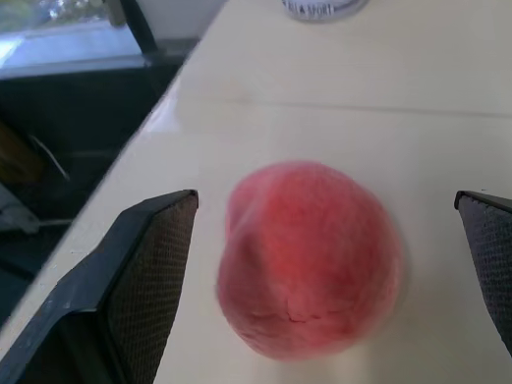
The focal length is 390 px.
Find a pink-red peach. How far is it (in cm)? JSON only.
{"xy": [307, 273], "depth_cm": 11.4}
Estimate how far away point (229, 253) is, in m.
0.129
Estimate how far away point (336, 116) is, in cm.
23.1
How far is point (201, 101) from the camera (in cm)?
26.8
